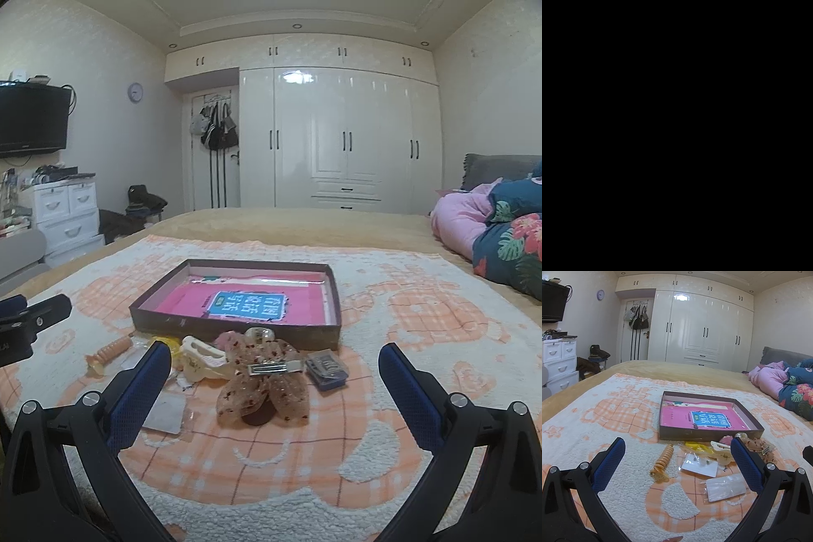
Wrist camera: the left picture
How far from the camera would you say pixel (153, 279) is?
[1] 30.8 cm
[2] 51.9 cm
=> [2]
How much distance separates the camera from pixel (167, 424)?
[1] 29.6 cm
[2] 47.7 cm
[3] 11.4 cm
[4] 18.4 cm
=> [4]
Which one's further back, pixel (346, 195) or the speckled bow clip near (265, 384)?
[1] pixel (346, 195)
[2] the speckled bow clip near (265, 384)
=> [1]
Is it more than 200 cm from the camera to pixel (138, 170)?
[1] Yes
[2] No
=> [1]
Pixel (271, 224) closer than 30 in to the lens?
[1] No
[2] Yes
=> [1]
